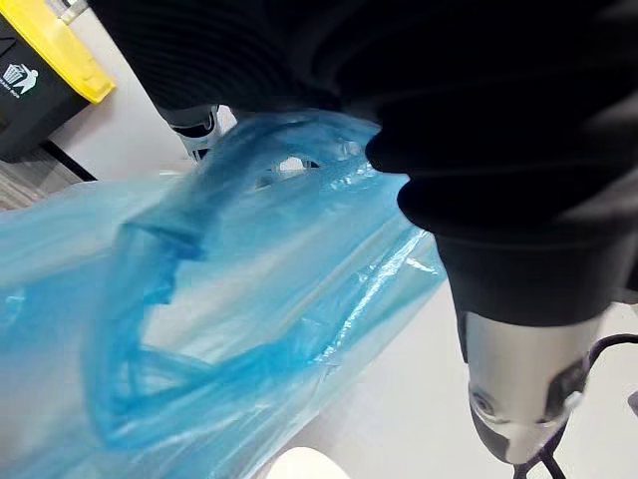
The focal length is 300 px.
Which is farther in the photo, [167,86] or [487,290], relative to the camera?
[167,86]

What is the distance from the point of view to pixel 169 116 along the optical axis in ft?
0.392

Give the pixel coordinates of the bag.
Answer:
(250, 330)

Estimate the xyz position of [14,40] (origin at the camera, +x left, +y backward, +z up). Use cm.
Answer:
(83.5, -77.6, 55.5)

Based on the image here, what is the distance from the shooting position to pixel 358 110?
0.197 ft

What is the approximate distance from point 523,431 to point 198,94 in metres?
0.128

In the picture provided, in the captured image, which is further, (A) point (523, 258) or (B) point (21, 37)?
(B) point (21, 37)

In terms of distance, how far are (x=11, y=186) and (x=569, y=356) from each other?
4.354 feet

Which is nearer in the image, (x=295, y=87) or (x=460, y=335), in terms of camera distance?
(x=295, y=87)

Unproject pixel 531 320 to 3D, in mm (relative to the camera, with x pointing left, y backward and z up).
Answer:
(-41, -60, -14)

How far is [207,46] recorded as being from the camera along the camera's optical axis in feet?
0.196

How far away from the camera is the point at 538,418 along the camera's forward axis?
80mm

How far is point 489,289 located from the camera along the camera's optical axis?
60mm

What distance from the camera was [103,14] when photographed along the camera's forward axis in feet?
0.198

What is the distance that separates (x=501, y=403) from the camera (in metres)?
0.081

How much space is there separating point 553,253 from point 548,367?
3.7 cm

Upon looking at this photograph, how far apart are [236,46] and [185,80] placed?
0.081 feet

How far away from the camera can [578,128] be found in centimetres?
4.4
